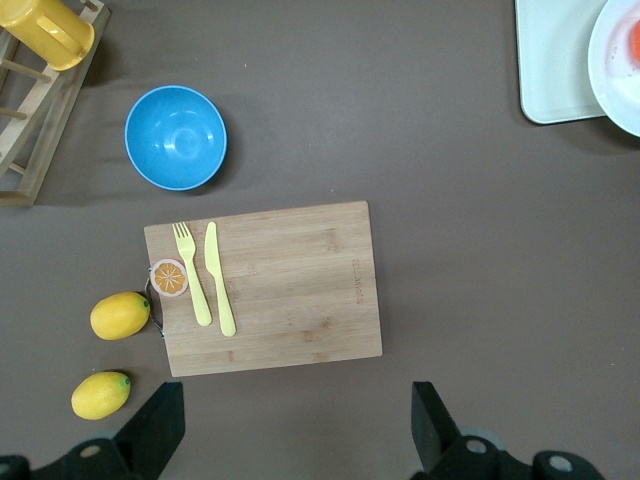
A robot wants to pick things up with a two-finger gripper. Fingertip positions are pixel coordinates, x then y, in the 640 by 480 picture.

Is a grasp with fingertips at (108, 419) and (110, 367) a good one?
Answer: Yes

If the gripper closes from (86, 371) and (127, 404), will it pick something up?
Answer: Yes

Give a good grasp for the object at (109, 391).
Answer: [[82, 373], [123, 412]]

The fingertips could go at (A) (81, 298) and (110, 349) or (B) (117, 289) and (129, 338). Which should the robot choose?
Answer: B

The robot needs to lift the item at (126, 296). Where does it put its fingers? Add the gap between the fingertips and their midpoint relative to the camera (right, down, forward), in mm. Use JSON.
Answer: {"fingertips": [[106, 289], [140, 337]], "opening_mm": 86, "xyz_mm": [-294, 102, 568]}

